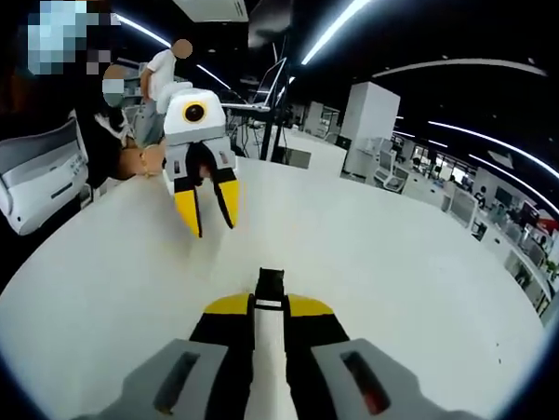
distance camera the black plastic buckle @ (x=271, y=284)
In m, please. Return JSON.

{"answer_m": 0.14}

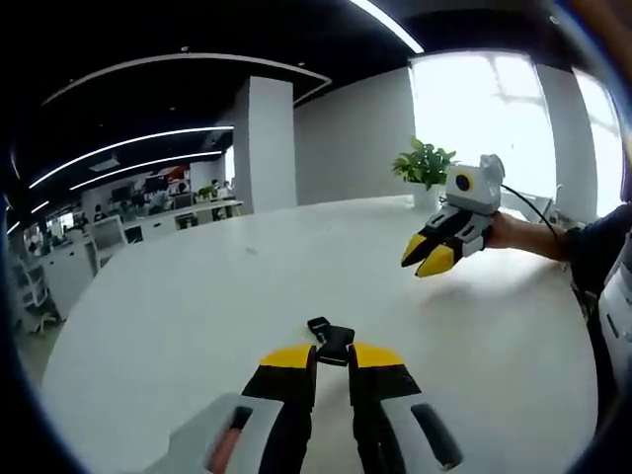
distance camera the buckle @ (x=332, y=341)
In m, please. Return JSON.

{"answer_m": 0.13}

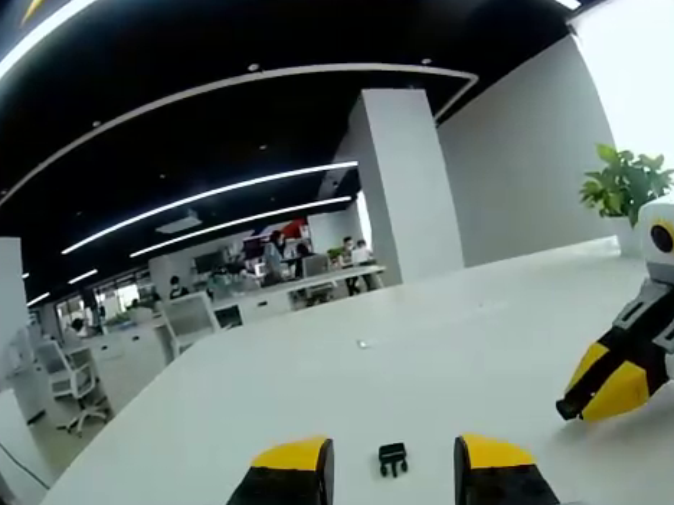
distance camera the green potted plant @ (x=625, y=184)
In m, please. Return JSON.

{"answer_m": 0.62}

